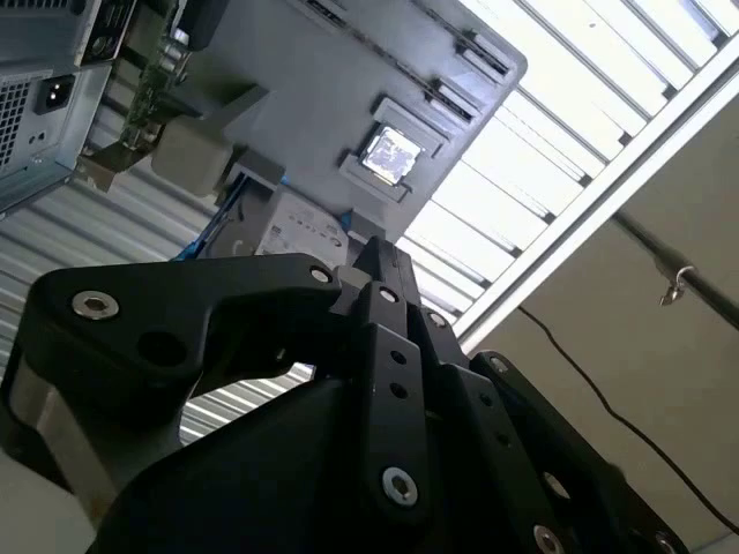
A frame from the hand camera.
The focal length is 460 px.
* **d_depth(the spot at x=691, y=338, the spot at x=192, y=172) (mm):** 1203
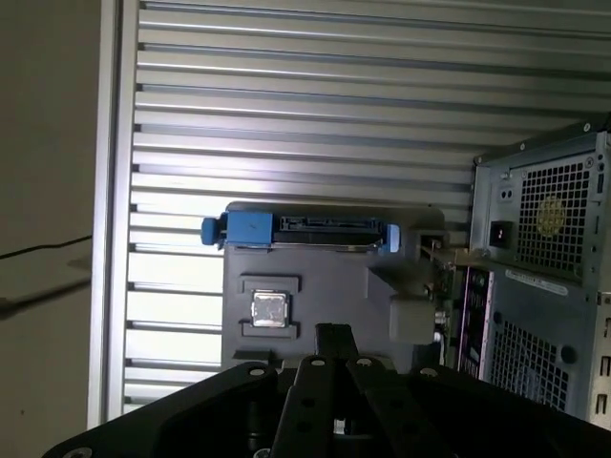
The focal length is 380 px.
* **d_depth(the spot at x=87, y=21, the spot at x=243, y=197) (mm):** 755
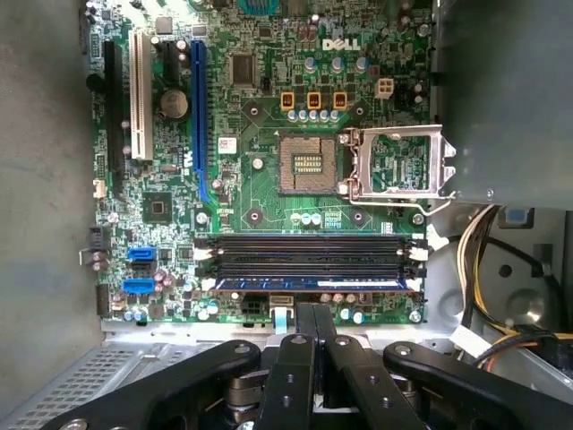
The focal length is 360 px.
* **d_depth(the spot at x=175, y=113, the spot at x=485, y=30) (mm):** 58
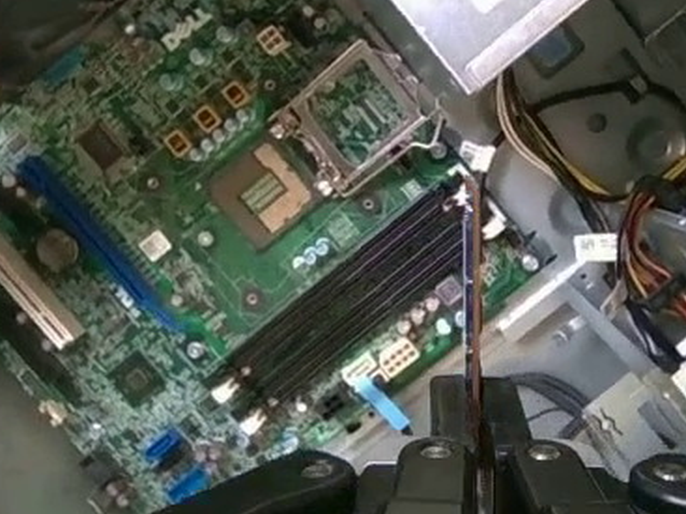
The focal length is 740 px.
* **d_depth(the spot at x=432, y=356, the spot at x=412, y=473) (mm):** 262
